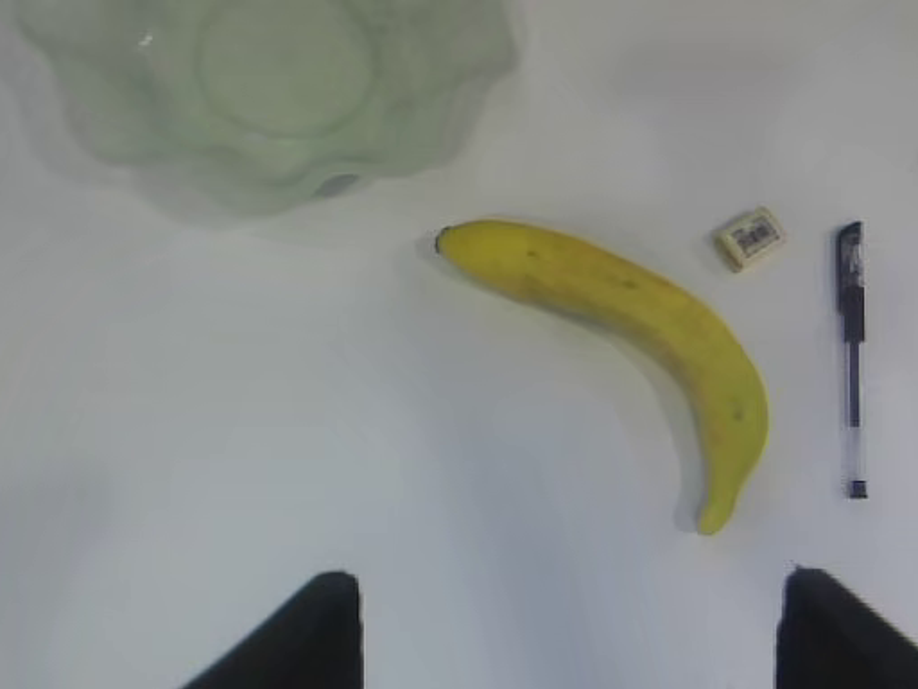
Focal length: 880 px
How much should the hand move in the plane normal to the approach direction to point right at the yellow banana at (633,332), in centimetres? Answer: right by 3.3 centimetres, down by 4.9 centimetres
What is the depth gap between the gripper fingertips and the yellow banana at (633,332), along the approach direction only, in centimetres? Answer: about 30.8 centimetres
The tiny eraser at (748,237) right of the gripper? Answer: yes
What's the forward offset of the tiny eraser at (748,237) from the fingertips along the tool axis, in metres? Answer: about 0.359 metres
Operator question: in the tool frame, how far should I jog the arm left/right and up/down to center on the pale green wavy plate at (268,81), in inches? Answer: left by 6.0 inches, up by 2.4 inches
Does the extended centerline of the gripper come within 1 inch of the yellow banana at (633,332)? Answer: no
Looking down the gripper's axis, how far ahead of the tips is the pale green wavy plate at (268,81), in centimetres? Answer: about 38.3 centimetres
